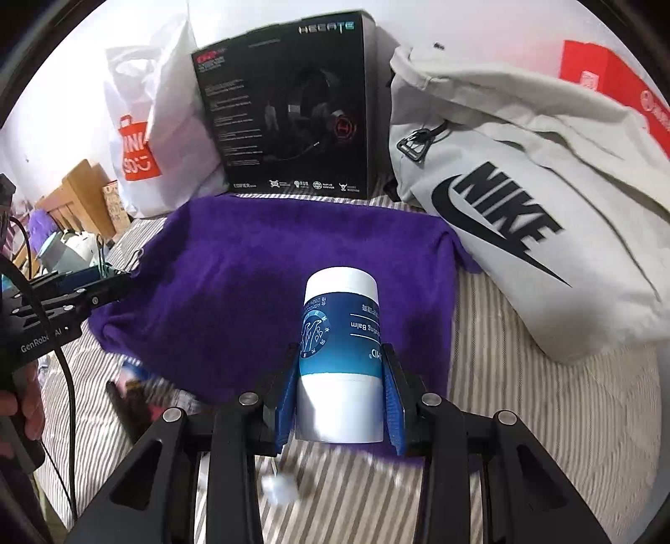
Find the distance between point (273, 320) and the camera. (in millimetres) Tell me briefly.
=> I'd say 218 mm.
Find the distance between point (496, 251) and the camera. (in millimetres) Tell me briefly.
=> I'd say 180 mm.
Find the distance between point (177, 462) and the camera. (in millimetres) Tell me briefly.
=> I'd say 45 mm.
